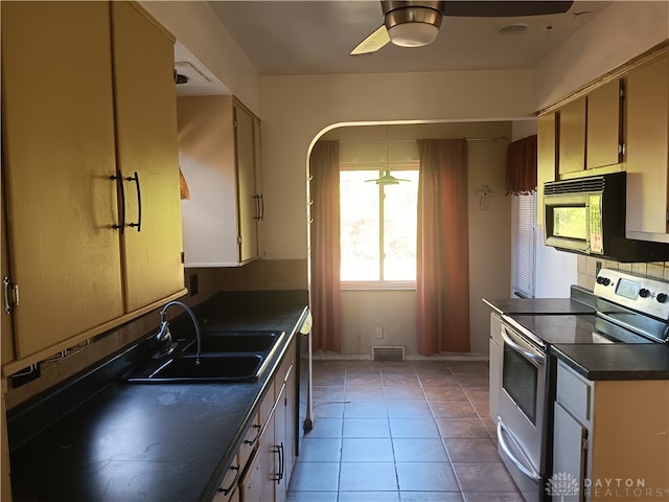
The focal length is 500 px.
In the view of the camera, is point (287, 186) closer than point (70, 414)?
No

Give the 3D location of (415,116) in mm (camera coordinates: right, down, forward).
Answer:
(543, -900, 3332)

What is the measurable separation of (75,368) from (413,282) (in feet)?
12.6

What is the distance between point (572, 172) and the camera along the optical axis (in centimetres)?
275

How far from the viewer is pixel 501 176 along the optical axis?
4957 millimetres

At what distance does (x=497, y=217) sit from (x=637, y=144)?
2.86m

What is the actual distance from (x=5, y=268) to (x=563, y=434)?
2.20 meters

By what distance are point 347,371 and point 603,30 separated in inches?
138

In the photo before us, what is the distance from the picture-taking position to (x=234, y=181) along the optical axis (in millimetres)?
2641

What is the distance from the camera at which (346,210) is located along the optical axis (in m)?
5.15

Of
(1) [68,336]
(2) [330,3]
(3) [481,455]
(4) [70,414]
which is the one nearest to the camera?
(1) [68,336]

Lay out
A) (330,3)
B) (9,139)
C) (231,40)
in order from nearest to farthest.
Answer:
(9,139), (330,3), (231,40)

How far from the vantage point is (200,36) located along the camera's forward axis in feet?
6.83

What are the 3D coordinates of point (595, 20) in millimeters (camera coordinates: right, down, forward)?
(1280, -1131, 2441)

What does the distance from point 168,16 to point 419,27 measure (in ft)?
2.84

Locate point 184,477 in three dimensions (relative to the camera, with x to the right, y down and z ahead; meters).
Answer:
(-0.36, 0.55, 1.20)

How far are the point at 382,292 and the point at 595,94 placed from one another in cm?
301

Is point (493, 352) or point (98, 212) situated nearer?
point (98, 212)

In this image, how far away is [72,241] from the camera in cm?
112

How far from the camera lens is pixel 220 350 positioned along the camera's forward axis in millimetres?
2695

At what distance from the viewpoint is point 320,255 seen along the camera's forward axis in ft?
16.3

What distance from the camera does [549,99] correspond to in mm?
3053

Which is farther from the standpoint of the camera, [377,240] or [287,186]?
[377,240]
